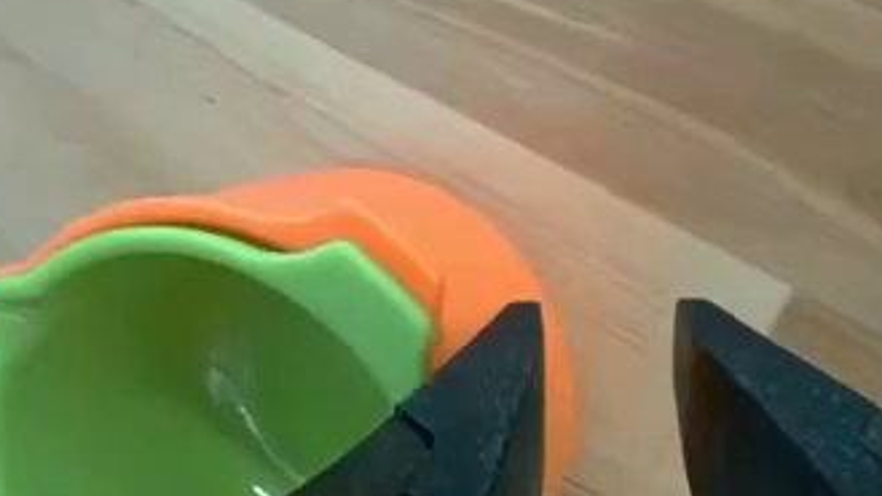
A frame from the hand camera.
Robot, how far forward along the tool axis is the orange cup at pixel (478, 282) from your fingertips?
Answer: 2.3 centimeters forward.
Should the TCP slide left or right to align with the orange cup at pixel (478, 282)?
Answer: My answer: left.
